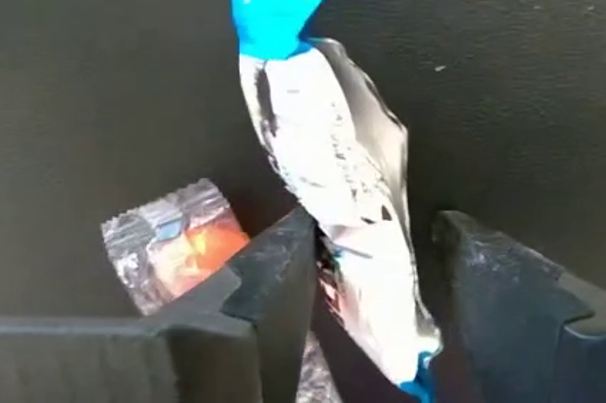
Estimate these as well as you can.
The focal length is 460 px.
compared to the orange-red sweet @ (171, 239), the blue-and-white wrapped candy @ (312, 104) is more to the right in this shot.
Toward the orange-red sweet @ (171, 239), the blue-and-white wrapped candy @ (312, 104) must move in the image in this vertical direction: down.
